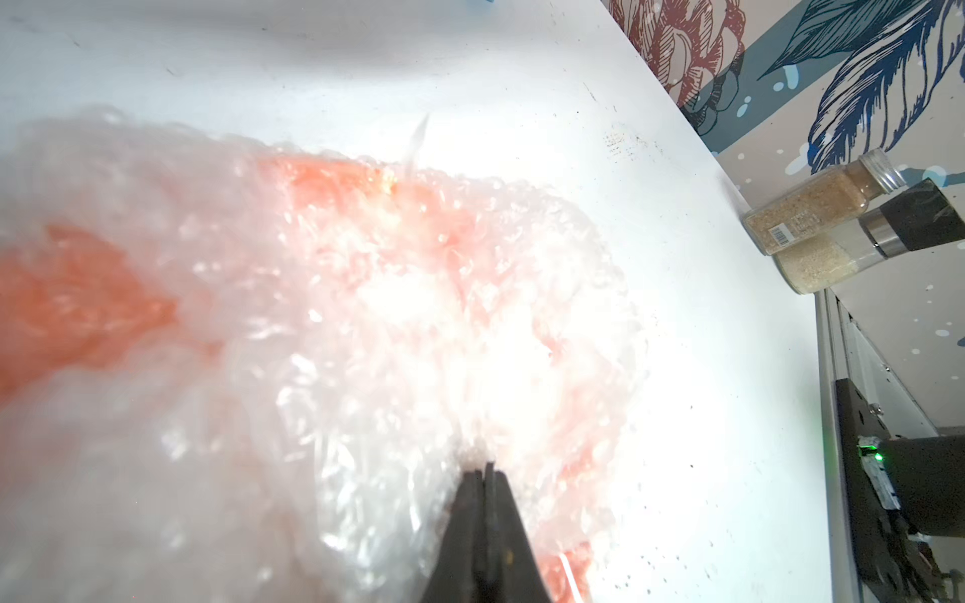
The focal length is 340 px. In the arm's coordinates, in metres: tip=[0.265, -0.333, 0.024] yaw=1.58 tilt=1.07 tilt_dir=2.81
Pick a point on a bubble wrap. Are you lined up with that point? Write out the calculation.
Bubble wrap: at (236, 269)
Spot straight below the gripper: (454, 488)
Offset right in the image: about -0.072 m
Offset up in the image: about 0.045 m
Image right, in the arm's axes = (cos(yaw), sin(yaw)) = (cos(1.58), sin(1.58)) = (-0.009, 1.000)
Image up, in the arm's axes = (-sin(yaw), cos(yaw)) = (-1.000, -0.009)
Move = offset right * image right + offset up * image up = -0.072 * (-0.009, 1.000) + 0.045 * (-1.000, -0.009) = (-0.044, -0.072) m
Target = tip + move = (0.265, -0.333) + (-0.044, -0.072) = (0.221, -0.405) m
Length of the move = sqrt((-0.044)^2 + (-0.072)^2) = 0.084 m
Lined up (within 0.02 m)? 0.084 >= 0.02, so no
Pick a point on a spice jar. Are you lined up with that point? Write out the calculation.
Spice jar: at (832, 197)
Spot straight below the gripper: (454, 488)
Offset right in the image: about 0.370 m
Offset up in the image: about 0.240 m
Image right, in the arm's axes = (cos(yaw), sin(yaw)) = (cos(1.58), sin(1.58)) = (-0.009, 1.000)
Image up, in the arm's axes = (-sin(yaw), cos(yaw)) = (-1.000, -0.009)
Move = offset right * image right + offset up * image up = 0.370 * (-0.009, 1.000) + 0.240 * (-1.000, -0.009) = (-0.243, 0.368) m
Target = tip + move = (0.265, -0.333) + (-0.243, 0.368) = (0.022, 0.035) m
Length of the move = sqrt((-0.243)^2 + 0.368^2) = 0.441 m
Lined up (within 0.02 m)? 0.441 >= 0.02, so no
